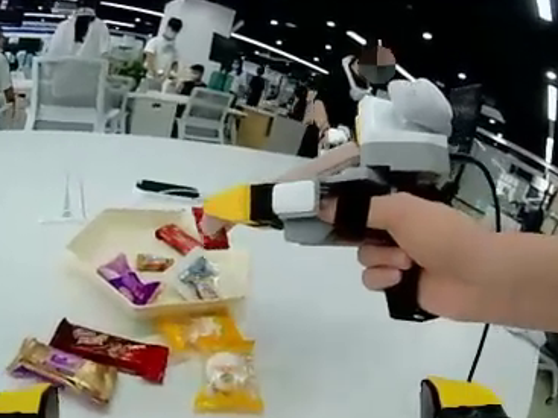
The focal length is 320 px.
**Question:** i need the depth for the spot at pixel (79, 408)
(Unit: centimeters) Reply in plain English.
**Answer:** The spot at pixel (79, 408) has a depth from the camera of 16.1 centimetres.

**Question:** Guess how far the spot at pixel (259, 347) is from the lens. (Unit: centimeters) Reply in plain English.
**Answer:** The distance between the lens and the spot at pixel (259, 347) is 29.1 centimetres.

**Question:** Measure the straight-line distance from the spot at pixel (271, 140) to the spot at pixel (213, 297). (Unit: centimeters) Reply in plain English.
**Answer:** The vector from the spot at pixel (271, 140) to the spot at pixel (213, 297) has a length of 454.0 centimetres.

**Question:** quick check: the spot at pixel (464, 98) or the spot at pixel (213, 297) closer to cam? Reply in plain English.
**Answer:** Between the spot at pixel (464, 98) and the spot at pixel (213, 297), the one that comes first in depth is the spot at pixel (213, 297).

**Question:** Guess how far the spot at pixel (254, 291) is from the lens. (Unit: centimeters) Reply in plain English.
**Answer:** The photo places the spot at pixel (254, 291) at a depth of 37.8 centimetres.

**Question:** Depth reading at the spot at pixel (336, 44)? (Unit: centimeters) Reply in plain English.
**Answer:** The spot at pixel (336, 44) lies at roughly 520.4 centimetres from the camera.

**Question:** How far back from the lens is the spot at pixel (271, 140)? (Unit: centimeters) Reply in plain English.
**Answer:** Measured from the camera, the spot at pixel (271, 140) is 472.0 centimetres away.

